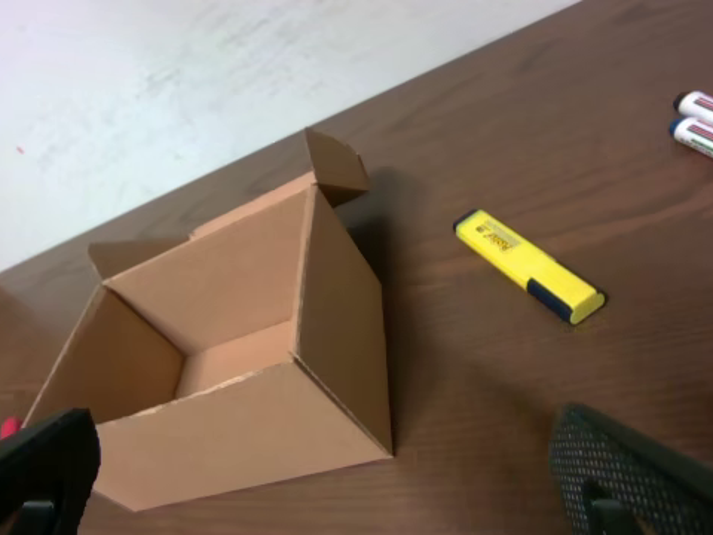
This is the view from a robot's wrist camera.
(1) I'm wondering whether the yellow marker is less wide than 0.01 m.
Solution: No.
(2) Which of these two is further from the camera: the box, the yellow marker?
Solution: The box.
